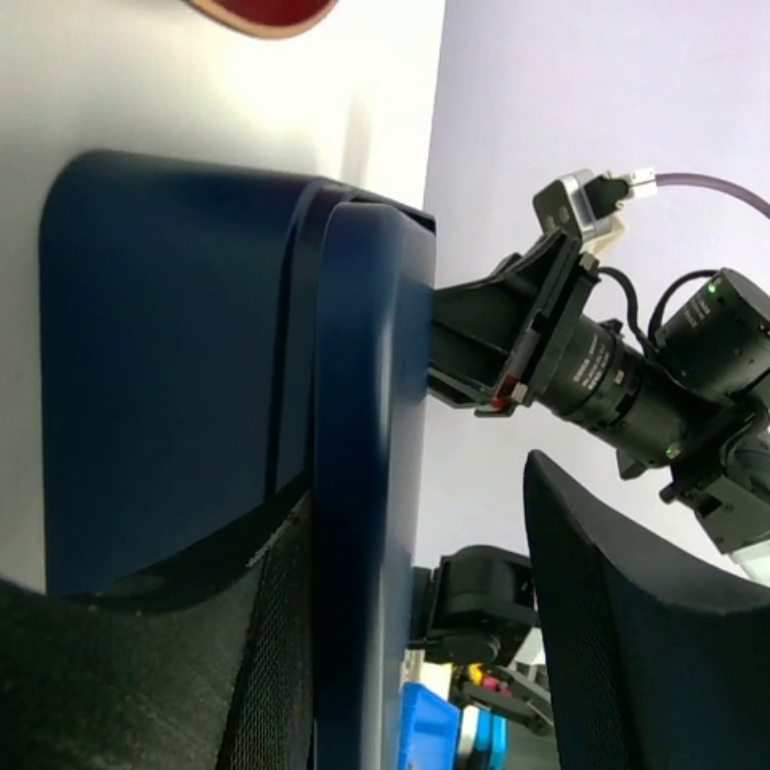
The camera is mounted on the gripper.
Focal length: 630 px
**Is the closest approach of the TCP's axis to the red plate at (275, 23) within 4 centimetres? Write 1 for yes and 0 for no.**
0

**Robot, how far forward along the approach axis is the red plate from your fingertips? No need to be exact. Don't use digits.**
ten centimetres

